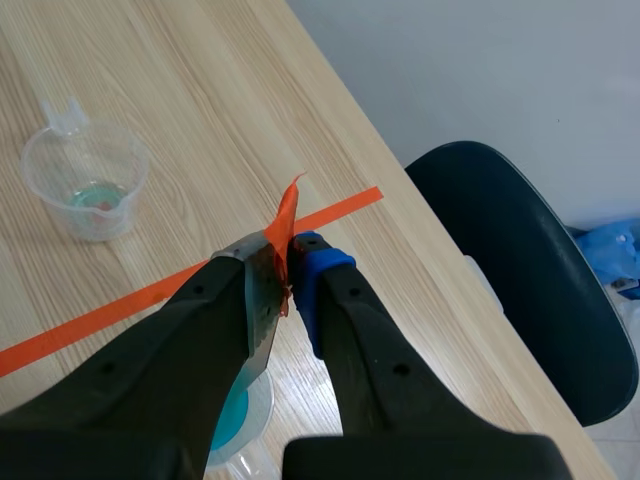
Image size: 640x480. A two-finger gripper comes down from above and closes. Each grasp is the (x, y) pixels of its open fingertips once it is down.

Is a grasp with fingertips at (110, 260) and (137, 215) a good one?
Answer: No

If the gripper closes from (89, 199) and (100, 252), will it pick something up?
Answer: Yes

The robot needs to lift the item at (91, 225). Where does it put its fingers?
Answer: [[38, 219], [149, 211]]

